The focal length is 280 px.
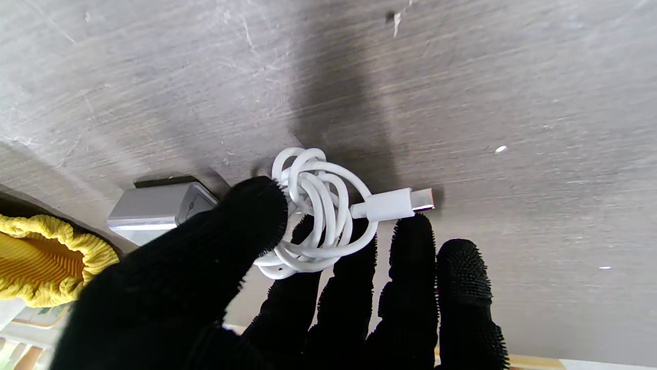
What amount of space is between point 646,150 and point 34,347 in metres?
1.12

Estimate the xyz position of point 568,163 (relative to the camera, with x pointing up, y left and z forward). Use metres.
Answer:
(0.012, -0.092, 0.103)

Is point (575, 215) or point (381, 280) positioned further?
point (381, 280)

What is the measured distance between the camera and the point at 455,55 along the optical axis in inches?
3.10

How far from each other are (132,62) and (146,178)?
8.1cm

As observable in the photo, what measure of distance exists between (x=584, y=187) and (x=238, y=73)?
0.14 meters

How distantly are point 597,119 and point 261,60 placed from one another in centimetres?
10.8

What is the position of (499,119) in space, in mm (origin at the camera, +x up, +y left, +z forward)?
(26, -60, 93)

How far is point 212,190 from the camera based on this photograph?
16.2 cm

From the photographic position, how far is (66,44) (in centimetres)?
9.6

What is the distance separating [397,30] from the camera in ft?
0.25

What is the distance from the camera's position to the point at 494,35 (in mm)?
73

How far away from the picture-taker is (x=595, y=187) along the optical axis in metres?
0.11

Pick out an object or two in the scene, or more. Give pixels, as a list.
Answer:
- cable (329, 214)

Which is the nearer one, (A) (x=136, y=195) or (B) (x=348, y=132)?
(B) (x=348, y=132)

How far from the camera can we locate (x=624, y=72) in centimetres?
7.4

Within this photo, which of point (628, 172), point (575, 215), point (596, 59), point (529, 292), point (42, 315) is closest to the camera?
point (596, 59)

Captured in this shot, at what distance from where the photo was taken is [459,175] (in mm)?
118
